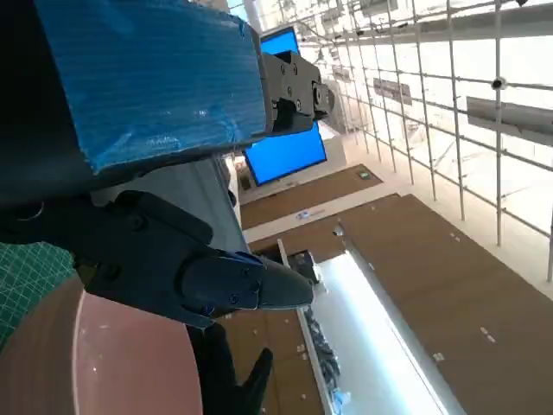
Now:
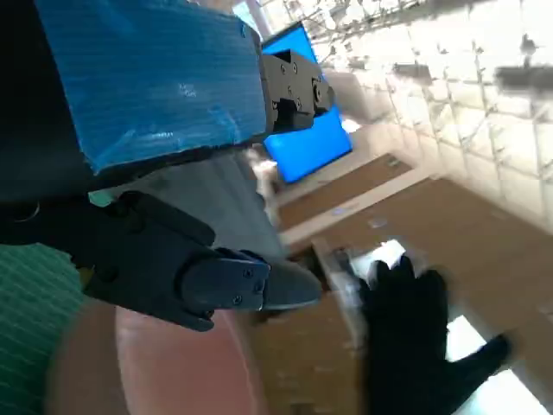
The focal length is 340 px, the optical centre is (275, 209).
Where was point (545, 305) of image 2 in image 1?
[487, 326]
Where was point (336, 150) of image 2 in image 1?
[311, 157]
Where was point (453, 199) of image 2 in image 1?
[417, 216]
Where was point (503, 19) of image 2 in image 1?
[481, 53]
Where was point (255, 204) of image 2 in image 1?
[226, 203]
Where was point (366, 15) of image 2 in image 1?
[357, 26]
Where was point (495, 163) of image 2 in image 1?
[460, 187]
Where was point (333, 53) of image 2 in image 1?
[320, 58]
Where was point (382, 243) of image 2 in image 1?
[345, 251]
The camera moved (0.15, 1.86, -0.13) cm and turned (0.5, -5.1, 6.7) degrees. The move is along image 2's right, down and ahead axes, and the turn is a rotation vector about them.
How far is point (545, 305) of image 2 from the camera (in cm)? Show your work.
Match in image 1: (487, 326)
Lens distortion: small
With the camera's turn undone = (487, 326) rotated by (-0.5, 5.1, -6.7) degrees = (546, 308)
Parallax in y = 308 − 305 = 3 px, too small to triangulate
Estimated depth ≈ 220.7 cm
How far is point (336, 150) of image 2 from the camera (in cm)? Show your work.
Match in image 1: (311, 157)
Lens distortion: small
With the camera's turn undone = (311, 157) rotated by (-0.5, 5.1, -6.7) degrees = (336, 154)
Parallax in y = 154 − 150 = 4 px, too small to triangulate
Estimated depth ≈ 160.6 cm
